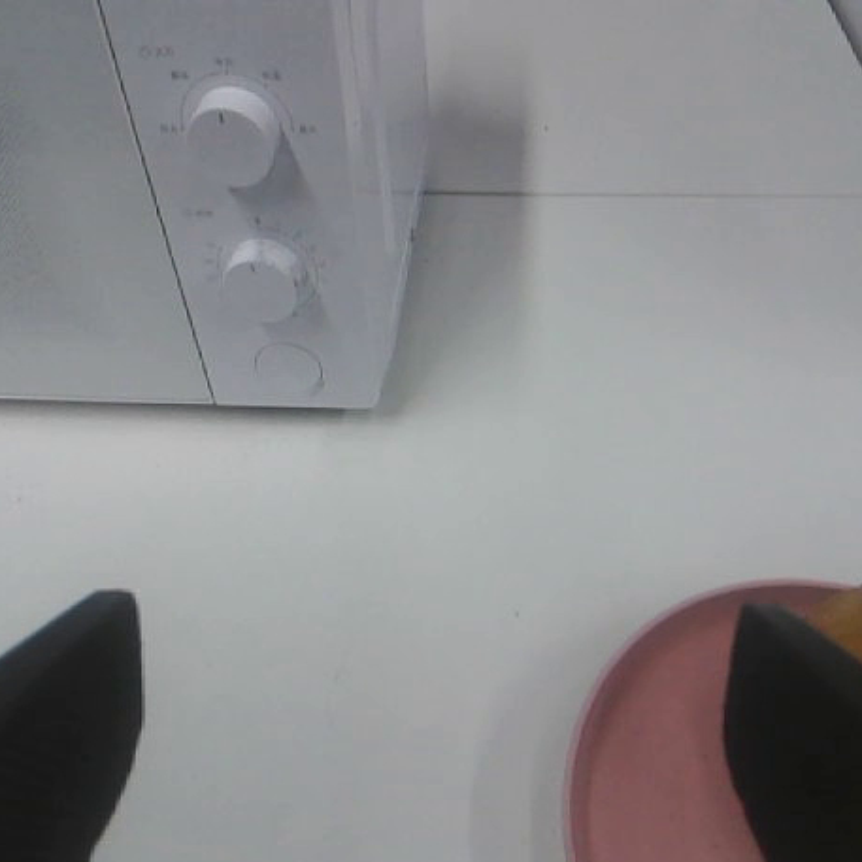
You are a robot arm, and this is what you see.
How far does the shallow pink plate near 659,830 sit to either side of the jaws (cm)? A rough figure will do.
Should be 9 centimetres to the right.
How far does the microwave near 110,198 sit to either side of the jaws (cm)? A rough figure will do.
Should be 14 centimetres to the left.
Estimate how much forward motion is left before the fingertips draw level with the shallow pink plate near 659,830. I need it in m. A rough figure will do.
0.18 metres from the fingertips.
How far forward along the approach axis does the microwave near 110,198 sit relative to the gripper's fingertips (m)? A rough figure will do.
I'd say 0.34 metres.
